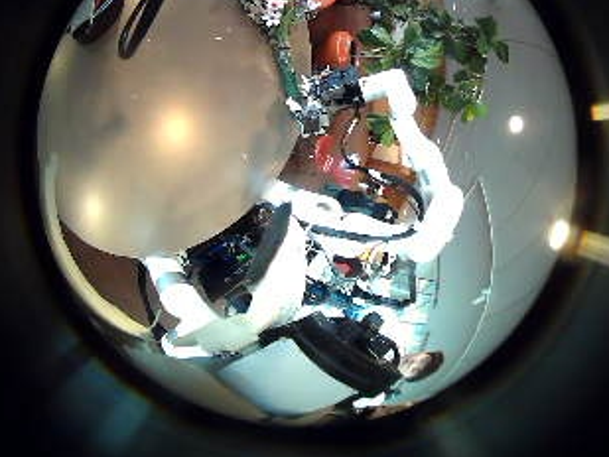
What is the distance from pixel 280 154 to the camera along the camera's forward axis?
0.470 m

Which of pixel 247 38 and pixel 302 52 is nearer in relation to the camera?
pixel 247 38

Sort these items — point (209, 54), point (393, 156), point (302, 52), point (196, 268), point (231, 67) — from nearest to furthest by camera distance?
point (209, 54) → point (231, 67) → point (302, 52) → point (196, 268) → point (393, 156)

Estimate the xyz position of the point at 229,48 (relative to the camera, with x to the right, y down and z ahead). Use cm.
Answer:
(-17.7, -35.1, 13.0)

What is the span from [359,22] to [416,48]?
3449mm

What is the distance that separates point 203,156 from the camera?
0.268 metres

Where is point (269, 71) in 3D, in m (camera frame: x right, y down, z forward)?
(-0.106, -0.401, 0.239)

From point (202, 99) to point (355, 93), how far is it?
384 mm

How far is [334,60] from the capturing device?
0.840m

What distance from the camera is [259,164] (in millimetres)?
416

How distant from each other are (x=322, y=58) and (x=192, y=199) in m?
1.921

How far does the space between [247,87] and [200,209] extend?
13.07 inches

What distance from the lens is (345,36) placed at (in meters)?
0.597

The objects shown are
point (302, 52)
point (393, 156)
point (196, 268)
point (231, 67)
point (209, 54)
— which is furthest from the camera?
point (393, 156)

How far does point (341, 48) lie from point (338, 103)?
4.785 ft

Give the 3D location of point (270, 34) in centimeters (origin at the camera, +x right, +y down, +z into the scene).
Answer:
(-9.5, -45.3, 14.3)

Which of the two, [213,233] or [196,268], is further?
[196,268]

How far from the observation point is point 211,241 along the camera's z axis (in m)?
0.502

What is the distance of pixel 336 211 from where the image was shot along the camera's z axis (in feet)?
1.589

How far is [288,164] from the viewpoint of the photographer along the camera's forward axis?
1.742m

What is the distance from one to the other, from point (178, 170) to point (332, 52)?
1.826 meters

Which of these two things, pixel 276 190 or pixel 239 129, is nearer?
pixel 239 129

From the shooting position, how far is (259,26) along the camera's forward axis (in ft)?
0.385
